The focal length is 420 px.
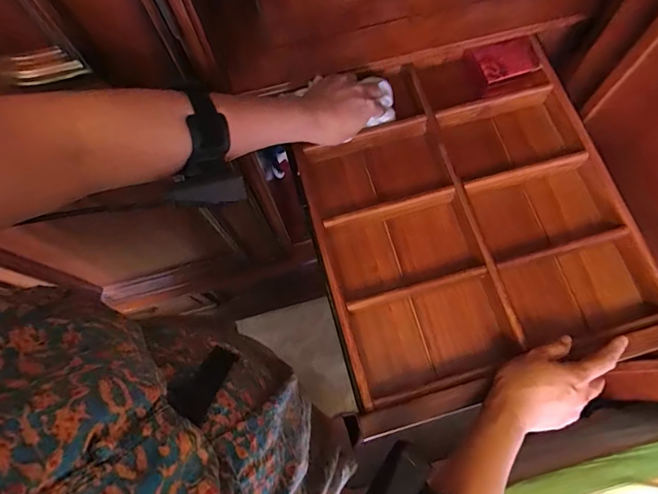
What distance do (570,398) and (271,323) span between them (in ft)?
3.67

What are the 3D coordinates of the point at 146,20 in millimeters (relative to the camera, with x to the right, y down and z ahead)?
(-176, -219, 411)

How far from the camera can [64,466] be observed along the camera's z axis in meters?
0.20

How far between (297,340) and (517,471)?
0.81 m

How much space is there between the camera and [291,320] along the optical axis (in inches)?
56.08

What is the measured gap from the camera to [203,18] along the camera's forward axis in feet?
2.14

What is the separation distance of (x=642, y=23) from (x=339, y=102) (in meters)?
0.35

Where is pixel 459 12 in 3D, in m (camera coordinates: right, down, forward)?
(0.185, -0.330, 0.576)

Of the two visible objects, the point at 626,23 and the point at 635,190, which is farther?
the point at 635,190

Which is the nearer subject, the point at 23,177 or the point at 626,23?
the point at 23,177

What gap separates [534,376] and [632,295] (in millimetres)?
213

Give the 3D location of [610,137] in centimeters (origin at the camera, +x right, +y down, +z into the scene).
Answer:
(38.5, -14.9, 54.8)

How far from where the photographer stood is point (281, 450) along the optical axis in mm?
419

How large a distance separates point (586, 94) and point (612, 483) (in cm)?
63.5

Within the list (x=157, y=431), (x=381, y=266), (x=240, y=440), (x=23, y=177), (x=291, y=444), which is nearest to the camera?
(x=157, y=431)

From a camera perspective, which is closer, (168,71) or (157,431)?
(157,431)

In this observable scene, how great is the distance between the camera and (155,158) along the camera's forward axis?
14.03 inches

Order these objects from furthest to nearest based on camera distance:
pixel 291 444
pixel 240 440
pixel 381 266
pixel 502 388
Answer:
1. pixel 381 266
2. pixel 291 444
3. pixel 502 388
4. pixel 240 440

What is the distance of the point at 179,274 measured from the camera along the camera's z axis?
0.96 meters

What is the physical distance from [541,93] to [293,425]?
543 mm

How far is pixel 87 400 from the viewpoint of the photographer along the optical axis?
22.8cm

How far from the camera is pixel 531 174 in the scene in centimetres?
53.9

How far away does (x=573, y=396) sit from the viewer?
1.307 feet
